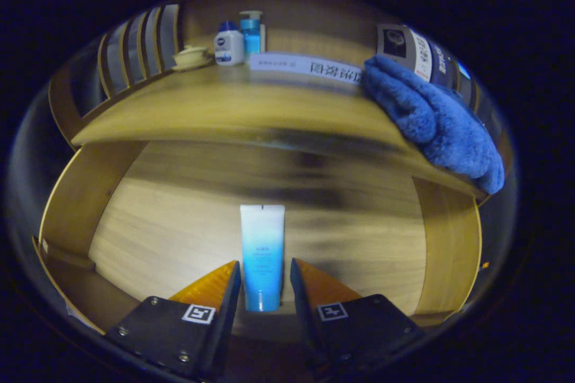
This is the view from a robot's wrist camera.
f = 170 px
> is the white-to-blue tube located at (262, 256) over 2 inches wide
No
